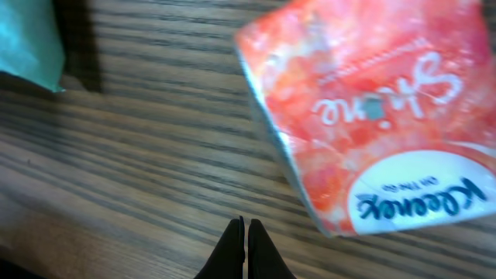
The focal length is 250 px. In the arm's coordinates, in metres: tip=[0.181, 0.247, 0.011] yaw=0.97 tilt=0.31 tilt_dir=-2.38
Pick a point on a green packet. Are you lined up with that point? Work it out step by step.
Green packet: pixel (32, 49)
Going straight down, the gripper lands at: (261, 195)
Offset right in the picture ≈ -0.094 m
Offset up in the picture ≈ 0.064 m
Picture right, in the arm's axes = (cos(yaw), sin(yaw)) = (cos(0.97), sin(0.97)) = (0.565, 0.825)
Picture up, in the arm's axes = (-sin(yaw), cos(yaw)) = (-0.825, 0.565)
Move = offset right × picture right + offset up × picture up = -0.094 × (0.565, 0.825) + 0.064 × (-0.825, 0.565) = (-0.106, -0.041) m
New position = tip + move = (0.181, 0.247) + (-0.106, -0.041) = (0.075, 0.206) m
Distance to move = √((-0.106)² + (-0.041)²) = 0.114 m
Lined up (within 0.02 m)? 0.114 ≥ 0.02, so no
